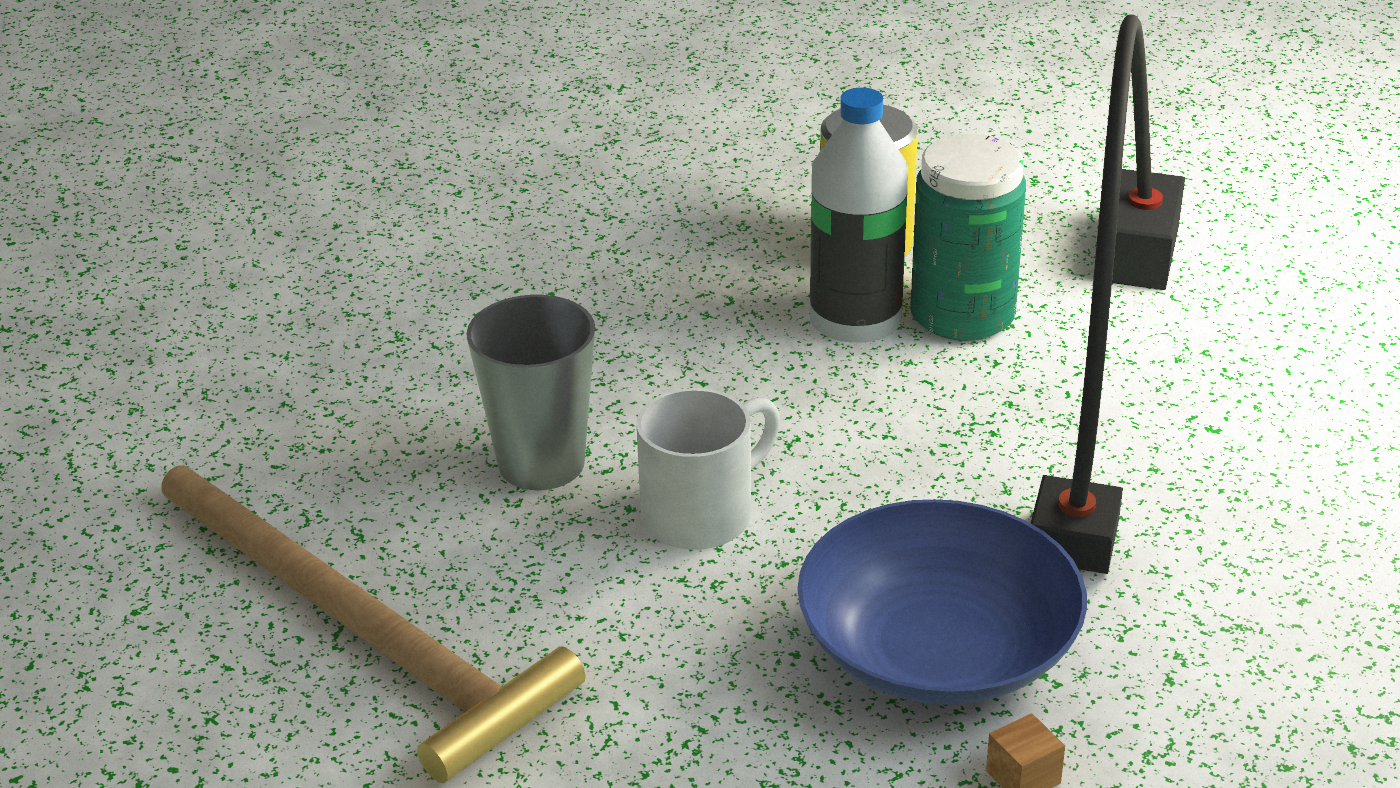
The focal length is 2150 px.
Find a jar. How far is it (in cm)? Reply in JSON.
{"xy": [967, 236], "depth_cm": 153.1}
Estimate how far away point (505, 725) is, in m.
1.253
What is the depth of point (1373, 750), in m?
1.248
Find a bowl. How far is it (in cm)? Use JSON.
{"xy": [942, 600], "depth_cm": 135.4}
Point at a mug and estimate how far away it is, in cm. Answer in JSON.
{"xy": [700, 482], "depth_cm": 137.2}
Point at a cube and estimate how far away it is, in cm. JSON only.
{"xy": [1025, 755], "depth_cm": 120.9}
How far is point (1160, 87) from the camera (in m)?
1.900
